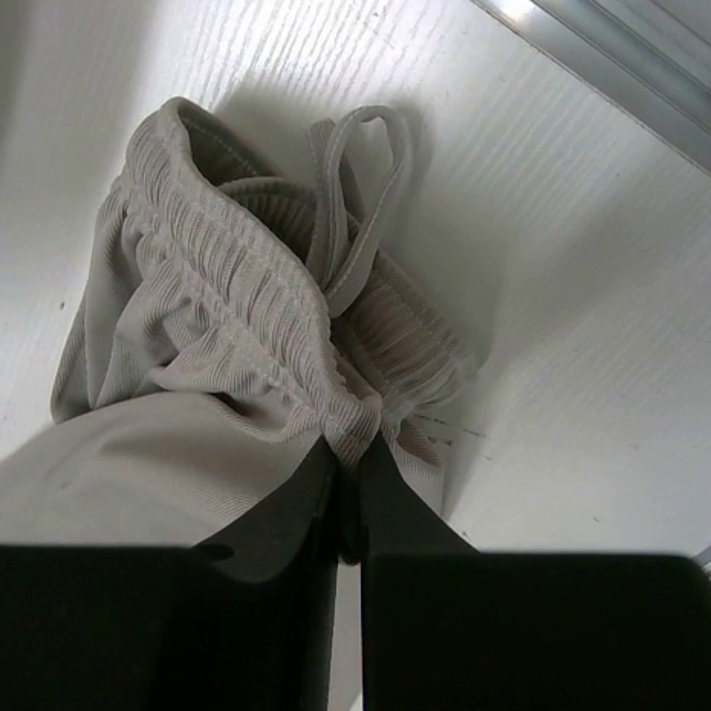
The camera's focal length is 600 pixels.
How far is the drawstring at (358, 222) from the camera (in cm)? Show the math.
True size ≈ 6.2 cm
Edges: (357, 296), (361, 110)
Apparent size = √((361 − 357)² + (296 − 110)²) = 186 px
Distance from the camera = focal length × true size ÷ apparent size = 600 × 6.2 ÷ 186 = 20.0 cm
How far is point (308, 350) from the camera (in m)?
0.154
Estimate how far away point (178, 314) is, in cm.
19.8
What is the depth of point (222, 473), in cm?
18.9
